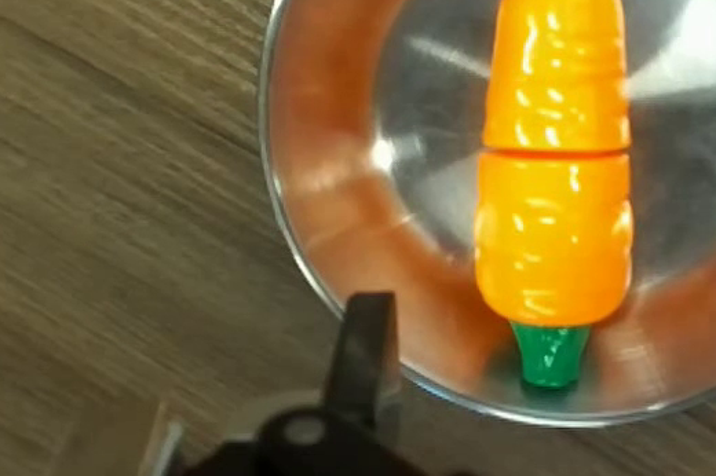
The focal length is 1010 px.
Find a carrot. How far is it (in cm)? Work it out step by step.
Position in the image: (554, 163)
Opposite edges: (485, 128), (628, 128)
Size in pixels = 628 − 485 = 143 px
Physical size ≈ 2.9 cm
Depth = focal length × physical size / size in pixels = 1010 × 2.9 / 143 = 20.5 cm
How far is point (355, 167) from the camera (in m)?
0.233
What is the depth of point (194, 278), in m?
0.251
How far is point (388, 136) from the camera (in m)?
0.236
